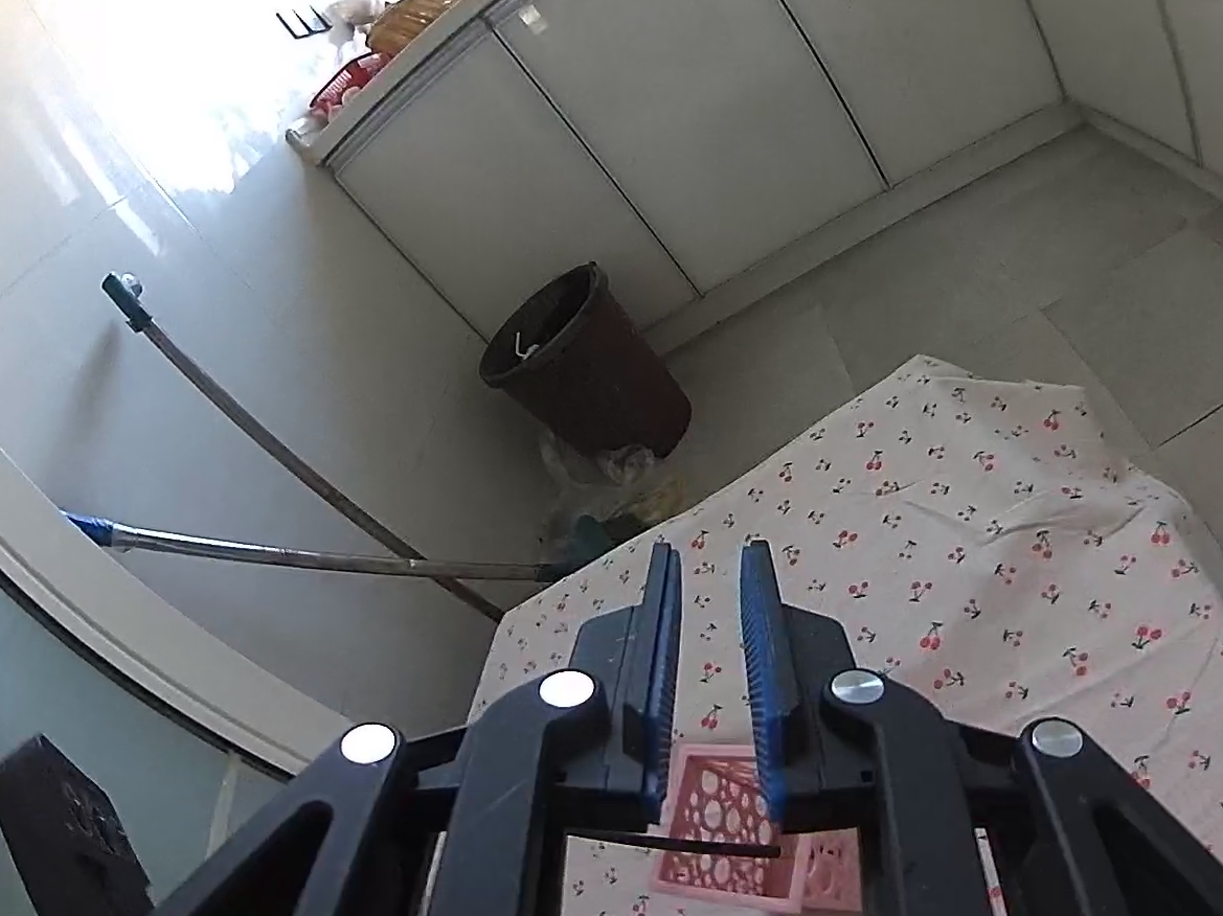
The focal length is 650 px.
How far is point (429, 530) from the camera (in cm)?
86.2
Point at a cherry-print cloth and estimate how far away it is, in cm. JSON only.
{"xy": [994, 558], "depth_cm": 35.3}
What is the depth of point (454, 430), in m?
1.02
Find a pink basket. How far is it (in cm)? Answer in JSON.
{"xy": [716, 799], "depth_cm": 27.0}
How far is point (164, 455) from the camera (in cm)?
51.6
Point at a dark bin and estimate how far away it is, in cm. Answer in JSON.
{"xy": [593, 380], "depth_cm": 96.3}
